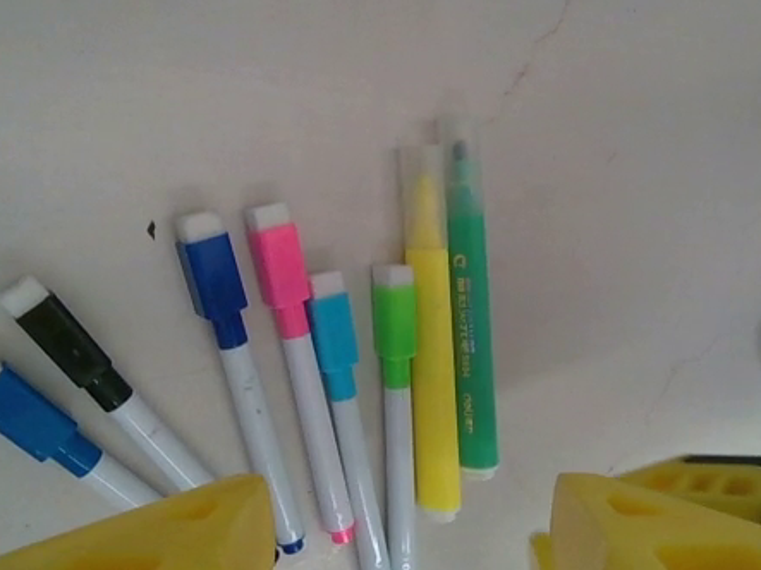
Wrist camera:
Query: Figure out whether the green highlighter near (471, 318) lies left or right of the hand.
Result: Looks like right.
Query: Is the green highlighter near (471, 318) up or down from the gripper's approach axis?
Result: In the gripper frame, the vertical direction toward the green highlighter near (471, 318) is down.
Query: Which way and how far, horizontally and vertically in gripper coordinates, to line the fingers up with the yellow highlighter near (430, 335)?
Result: The gripper should go 0.7 cm to the right and 5.3 cm down.
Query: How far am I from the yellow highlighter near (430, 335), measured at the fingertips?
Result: Distance is 13.9 cm.
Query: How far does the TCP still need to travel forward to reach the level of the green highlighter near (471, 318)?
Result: Approximately 13.9 cm.
